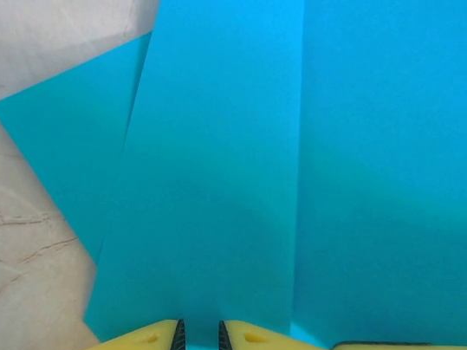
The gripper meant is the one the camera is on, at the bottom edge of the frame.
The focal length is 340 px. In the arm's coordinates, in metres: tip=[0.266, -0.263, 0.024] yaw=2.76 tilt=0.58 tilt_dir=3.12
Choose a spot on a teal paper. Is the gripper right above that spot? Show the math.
Teal paper: pixel (66, 123)
Where the gripper would land: (201, 337)
Offset right in the picture ≈ -0.029 m
Offset up in the picture ≈ 0.057 m
Picture right, in the arm's axes = (cos(yaw), sin(yaw)) = (cos(2.76), sin(2.76)) = (-0.928, 0.372)
Picture up, in the arm's axes = (-sin(yaw), cos(yaw)) = (-0.372, -0.928)
Move = offset right * picture right + offset up * picture up = -0.029 * (-0.928, 0.372) + 0.057 * (-0.372, -0.928) = (0.006, -0.064) m
New position = tip + move = (0.266, -0.263) + (0.006, -0.064) = (0.272, -0.327) m
Distance to move = sqrt(0.006^2 + (-0.064)^2) = 0.064 m
Lined up (within 0.02 m)? 0.064 >= 0.02, so no
